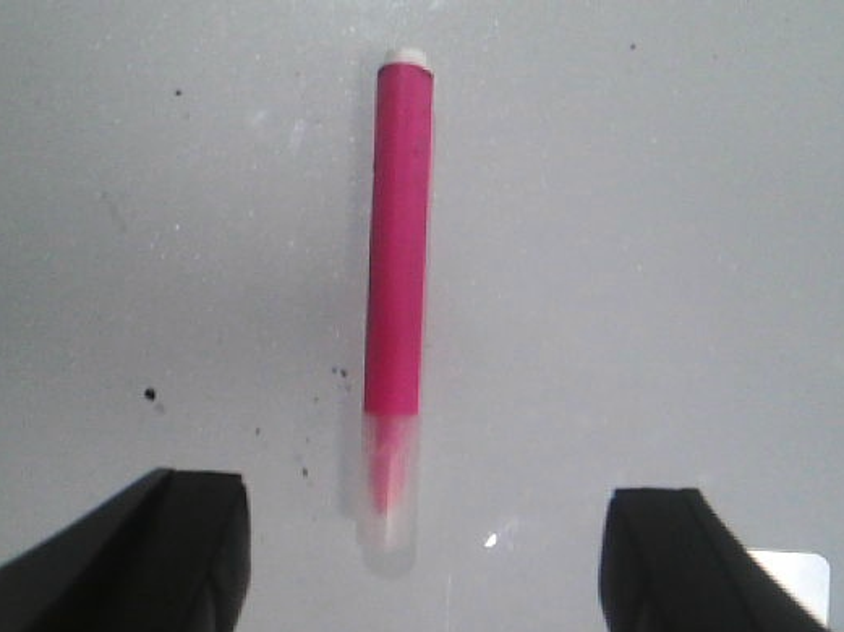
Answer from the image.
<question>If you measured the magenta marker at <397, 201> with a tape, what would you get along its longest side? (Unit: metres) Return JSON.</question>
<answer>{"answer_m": 0.14}</answer>
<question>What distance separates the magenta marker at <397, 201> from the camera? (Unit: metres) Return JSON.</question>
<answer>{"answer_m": 0.22}</answer>
